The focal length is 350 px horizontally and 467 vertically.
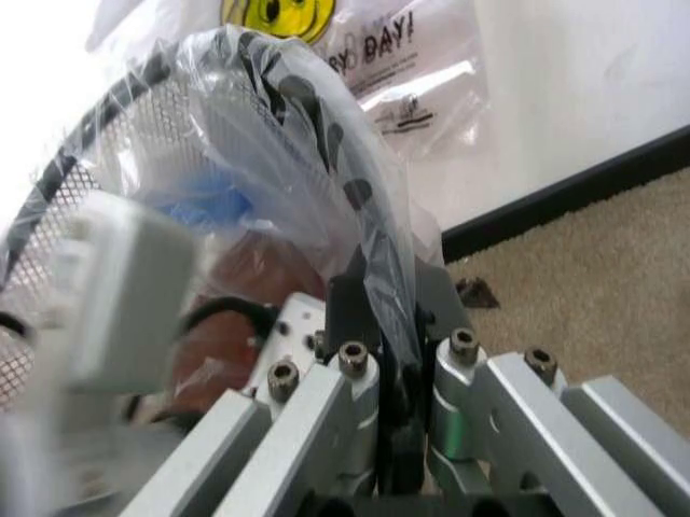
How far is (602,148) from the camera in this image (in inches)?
18.05

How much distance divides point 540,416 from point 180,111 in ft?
0.517

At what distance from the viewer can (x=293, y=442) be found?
2.51 inches

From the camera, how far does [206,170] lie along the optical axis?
0.549ft

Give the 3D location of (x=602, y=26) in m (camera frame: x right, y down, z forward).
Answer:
(0.284, -0.192, 0.377)

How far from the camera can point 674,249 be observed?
0.427 meters

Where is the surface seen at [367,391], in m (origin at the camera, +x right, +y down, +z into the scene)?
(0.006, 0.024, 0.085)

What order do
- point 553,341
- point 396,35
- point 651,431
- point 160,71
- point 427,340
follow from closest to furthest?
point 651,431, point 427,340, point 160,71, point 396,35, point 553,341

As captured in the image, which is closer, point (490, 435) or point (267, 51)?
point (490, 435)

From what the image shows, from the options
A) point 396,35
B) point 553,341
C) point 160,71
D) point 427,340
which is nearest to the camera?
point 427,340

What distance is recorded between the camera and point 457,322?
9.8 cm

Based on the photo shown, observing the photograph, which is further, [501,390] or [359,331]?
[359,331]

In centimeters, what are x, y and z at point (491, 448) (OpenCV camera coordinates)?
(3.5, 3.3, 8.1)

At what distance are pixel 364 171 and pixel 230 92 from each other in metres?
0.068

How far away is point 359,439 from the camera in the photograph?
8.8cm

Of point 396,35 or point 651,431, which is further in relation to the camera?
point 396,35

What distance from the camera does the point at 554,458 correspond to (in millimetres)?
60

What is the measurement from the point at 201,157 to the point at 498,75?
36.3 centimetres

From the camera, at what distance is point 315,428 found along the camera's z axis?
0.066m

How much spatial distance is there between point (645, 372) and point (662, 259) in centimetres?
12.2

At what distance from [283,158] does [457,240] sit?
17.25 inches

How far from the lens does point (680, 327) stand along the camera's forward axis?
38.7 cm

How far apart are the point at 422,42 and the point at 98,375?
324mm
